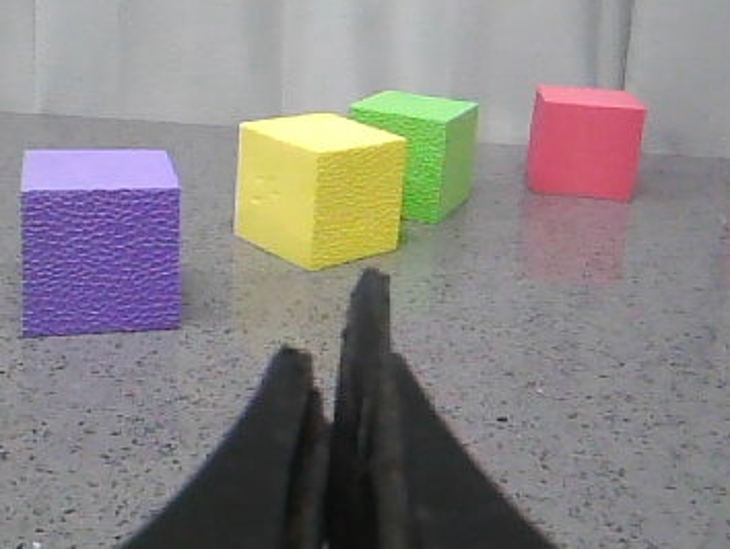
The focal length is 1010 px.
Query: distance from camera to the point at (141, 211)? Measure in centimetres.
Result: Somewhere near 39.0 cm.
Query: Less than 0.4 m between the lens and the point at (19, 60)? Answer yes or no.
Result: No
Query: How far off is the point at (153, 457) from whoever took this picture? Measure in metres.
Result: Roughly 0.323 m from the viewpoint.
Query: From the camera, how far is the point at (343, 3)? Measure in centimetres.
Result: Its depth is about 73.4 cm.
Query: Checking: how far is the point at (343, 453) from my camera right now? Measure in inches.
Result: Approximately 4.6 in.
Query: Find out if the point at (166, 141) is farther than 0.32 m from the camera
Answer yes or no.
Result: Yes
